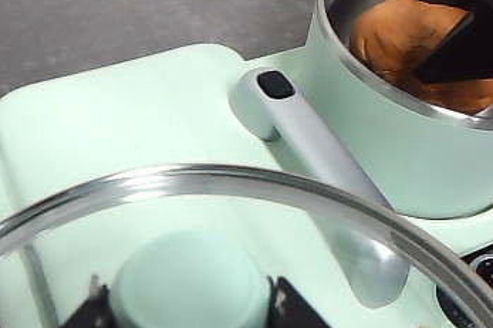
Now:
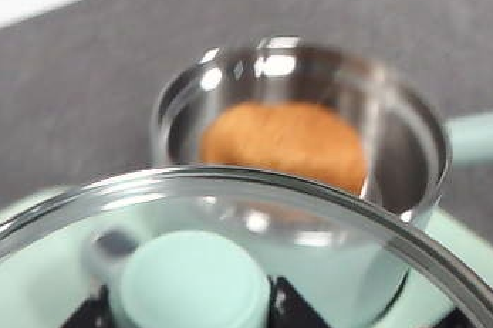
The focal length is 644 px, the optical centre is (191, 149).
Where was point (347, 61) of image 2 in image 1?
out of view
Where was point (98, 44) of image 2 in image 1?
out of view
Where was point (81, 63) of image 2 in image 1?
out of view
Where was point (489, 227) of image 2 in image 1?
out of view
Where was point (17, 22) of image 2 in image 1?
out of view
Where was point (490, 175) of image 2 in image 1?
out of view
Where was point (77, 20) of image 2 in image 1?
out of view
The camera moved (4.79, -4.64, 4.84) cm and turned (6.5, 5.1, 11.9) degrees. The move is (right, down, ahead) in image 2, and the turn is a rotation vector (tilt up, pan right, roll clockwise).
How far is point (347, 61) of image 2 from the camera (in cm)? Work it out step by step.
Same point in image 1: out of view, so can't triangulate
Depth ≈ 39.3 cm
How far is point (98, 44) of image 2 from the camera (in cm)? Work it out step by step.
Same point in image 1: out of view, so can't triangulate
Depth ≈ 64.7 cm
